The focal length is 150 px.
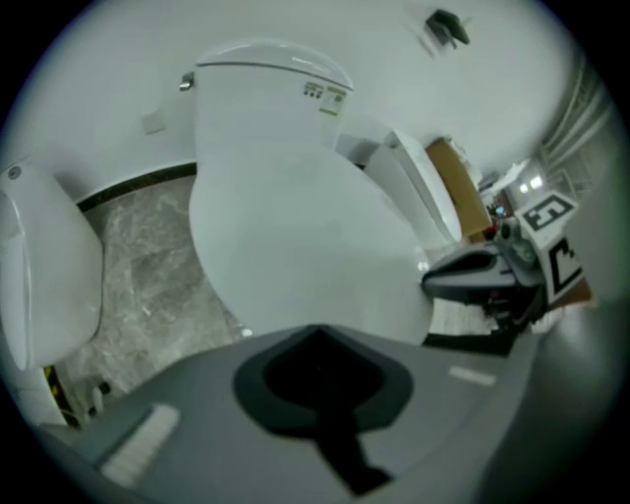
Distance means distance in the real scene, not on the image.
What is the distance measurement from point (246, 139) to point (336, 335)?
1.384 feet

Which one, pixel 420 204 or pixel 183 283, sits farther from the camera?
pixel 420 204

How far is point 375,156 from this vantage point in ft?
2.374

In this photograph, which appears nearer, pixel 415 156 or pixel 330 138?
pixel 330 138

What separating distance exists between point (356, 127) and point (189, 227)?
1017 mm

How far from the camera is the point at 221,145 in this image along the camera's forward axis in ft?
0.864

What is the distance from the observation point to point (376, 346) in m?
0.070

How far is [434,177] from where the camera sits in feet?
2.160

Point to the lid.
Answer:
[296, 247]

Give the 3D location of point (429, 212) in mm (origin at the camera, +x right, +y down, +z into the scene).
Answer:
(531, -194, 588)

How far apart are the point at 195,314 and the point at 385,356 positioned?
69.9cm

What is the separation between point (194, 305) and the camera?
48.3 centimetres

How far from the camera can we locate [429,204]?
22.52 inches

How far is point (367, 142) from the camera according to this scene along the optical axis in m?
0.815

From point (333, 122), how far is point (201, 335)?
34.23 inches

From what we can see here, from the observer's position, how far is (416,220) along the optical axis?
66.3cm

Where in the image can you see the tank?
[267,99]

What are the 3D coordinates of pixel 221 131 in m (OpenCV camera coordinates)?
(-0.209, -0.269, 0.238)

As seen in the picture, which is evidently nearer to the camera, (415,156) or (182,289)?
(182,289)
